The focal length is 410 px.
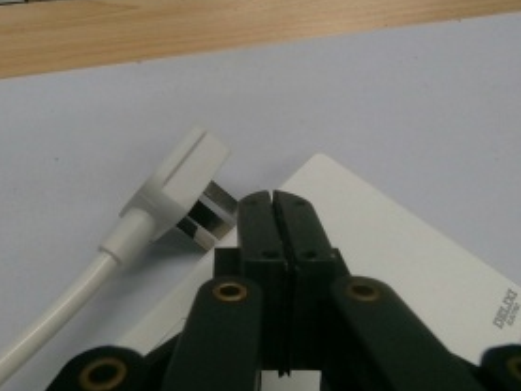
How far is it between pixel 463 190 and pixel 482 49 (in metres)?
0.115

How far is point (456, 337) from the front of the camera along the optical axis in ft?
0.392

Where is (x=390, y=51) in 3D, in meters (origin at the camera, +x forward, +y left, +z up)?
(0.238, -0.073, 0.081)

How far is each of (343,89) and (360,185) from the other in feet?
0.277

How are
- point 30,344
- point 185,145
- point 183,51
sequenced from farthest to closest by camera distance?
point 183,51 → point 185,145 → point 30,344

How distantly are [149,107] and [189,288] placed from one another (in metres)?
0.104

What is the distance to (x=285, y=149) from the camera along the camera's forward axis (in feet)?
0.605

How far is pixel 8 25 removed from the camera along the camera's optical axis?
236mm

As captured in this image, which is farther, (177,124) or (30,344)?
(177,124)

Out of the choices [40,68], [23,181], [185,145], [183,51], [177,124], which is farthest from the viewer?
[183,51]

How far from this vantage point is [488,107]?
0.728 feet

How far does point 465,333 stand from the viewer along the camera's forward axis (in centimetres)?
12.1

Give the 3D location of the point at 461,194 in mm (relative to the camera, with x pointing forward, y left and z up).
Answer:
(185, -87, 0)

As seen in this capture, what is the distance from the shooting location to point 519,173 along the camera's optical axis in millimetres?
197

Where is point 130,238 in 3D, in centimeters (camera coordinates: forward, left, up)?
(12.2, 4.0, -1.3)

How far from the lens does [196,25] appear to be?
0.263 meters

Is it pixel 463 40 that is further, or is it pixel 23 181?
pixel 463 40

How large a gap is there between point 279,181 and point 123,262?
7.8 centimetres

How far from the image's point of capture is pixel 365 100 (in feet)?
0.694

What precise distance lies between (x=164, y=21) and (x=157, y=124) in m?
0.114

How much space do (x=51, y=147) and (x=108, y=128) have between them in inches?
0.97

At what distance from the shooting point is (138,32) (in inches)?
9.86

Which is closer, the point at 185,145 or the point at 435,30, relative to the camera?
the point at 185,145
